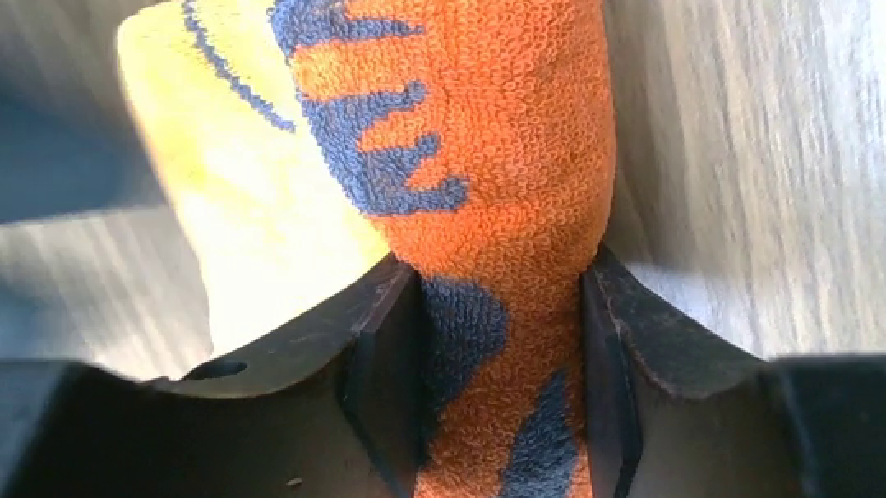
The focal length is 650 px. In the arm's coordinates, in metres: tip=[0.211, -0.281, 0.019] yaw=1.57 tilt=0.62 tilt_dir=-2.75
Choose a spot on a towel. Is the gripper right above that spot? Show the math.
Towel: pixel (444, 45)
Spot straight below the gripper: (505, 243)
Gap right in the image ≈ 0.002 m
Gap up in the image ≈ 0.050 m
Image right, in the arm's axes = (cos(yaw), sin(yaw)) = (cos(1.57), sin(1.57)) = (0.001, 1.000)
Image up, in the arm's axes = (-sin(yaw), cos(yaw)) = (-1.000, 0.001)
Move = gap right × image right + gap up × image up = 0.002 × (0.001, 1.000) + 0.050 × (-1.000, 0.001) = (-0.050, 0.002) m
Goal = tip + move = (0.211, -0.281) + (-0.050, 0.002) = (0.161, -0.279) m
Distance to move = √((-0.050)² + 0.002²) = 0.050 m
Lined up (within 0.02 m)? 0.050 ≥ 0.02, so no
